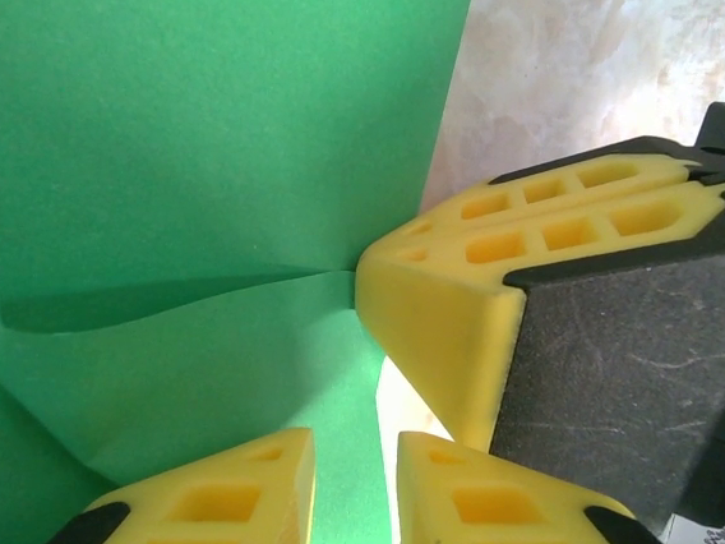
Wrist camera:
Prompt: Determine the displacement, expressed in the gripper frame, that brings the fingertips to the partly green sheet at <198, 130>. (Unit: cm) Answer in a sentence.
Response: It's 2.4cm left, 5.8cm up and 0.8cm forward.

